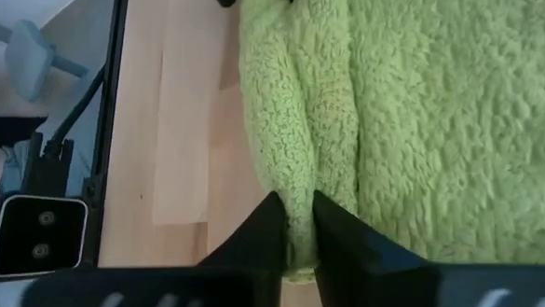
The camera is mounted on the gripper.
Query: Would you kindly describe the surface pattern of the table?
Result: It has pale wood grain with visible seams between the boards.
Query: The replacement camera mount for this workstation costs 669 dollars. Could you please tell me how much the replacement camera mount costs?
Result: 669 dollars
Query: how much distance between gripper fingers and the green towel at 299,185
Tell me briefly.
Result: The distance from the fingertips to the green towel at 299,185 is 0.5 in.
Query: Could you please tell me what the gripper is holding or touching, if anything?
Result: A light green cloth
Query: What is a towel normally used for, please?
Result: Drying or wiping things
